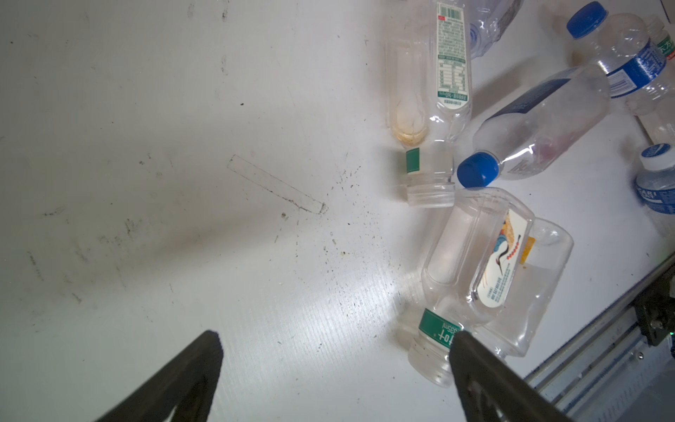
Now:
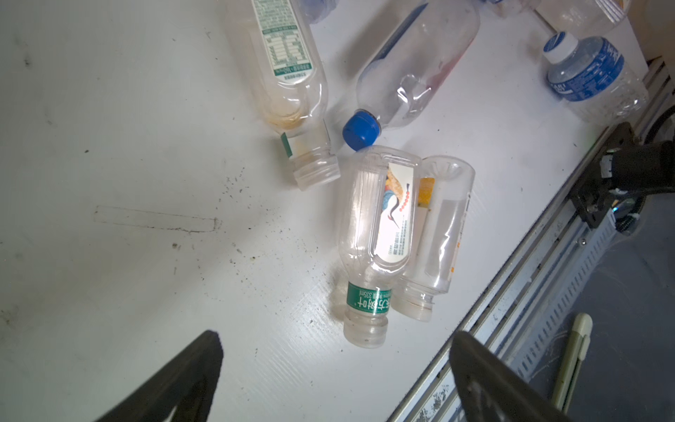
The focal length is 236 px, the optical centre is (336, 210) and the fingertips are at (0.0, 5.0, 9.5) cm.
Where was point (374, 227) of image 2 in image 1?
[481, 265]
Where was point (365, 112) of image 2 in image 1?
[489, 155]
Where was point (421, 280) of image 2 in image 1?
[504, 335]
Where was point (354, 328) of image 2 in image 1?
[427, 358]
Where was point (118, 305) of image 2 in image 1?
[221, 252]
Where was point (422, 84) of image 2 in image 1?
[551, 148]
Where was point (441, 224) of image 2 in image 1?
[532, 285]
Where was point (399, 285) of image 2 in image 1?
[483, 331]
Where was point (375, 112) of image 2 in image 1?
[497, 158]
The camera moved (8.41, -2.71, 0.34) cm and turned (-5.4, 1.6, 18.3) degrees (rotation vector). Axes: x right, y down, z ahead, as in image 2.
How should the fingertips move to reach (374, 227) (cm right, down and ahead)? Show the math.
Same point in image 1: (481, 265)
Lens distortion: small
With the camera's turn undone = (481, 265) rotated by (5.4, -1.6, -18.3) degrees = (477, 196)
Shift in x = 477 - 374 = 103 px
Pixels from centre = 477 - 336 = 141 px
Depth = (focal length * move right - pixels from centre * move ahead) / shift = (236 * 8.41 - 141 * 0.34) / 103 = (1984.76 - 47.94) / 103 = 1936.82 / 103 = 18.8 cm
Right of the camera = (x - centre x) * depth / focal length = (374 - 336) * 18.8 / 236 = 3.0 cm
Down from the camera = (y - centre y) * depth / focal length = (227 - 210) * 18.8 / 236 = 1.4 cm
From the fingertips = (right, down, depth) - fingertips = (3.0, 1.4, 18.8) - (0.0, 5.0, 9.5) = (3.0, -3.6, 9.3) cm
Between the fingers? no
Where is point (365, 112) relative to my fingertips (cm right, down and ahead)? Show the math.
Same point in image 1: (489, 155)
Lens distortion: small
With the camera's turn undone = (489, 155) rotated by (5.4, -1.6, -18.3) degrees = (456, 87)
Shift in x = 456 - 365 = 91 px
Pixels from centre = 456 - 336 = 120 px
Depth = (focal length * move right - pixels from centre * move ahead) / shift = (236 * 8.41 - 120 * 0.34) / 91 = (1984.76 - 40.8) / 91 = 1943.96 / 91 = 21.4 cm
Right of the camera: about 2.6 cm
Down from the camera: about -8.2 cm
From the fingertips = (right, down, depth) - fingertips = (2.6, -8.2, 21.4) - (0.0, 5.0, 9.5) = (2.6, -13.2, 11.9) cm
Between the fingers? no
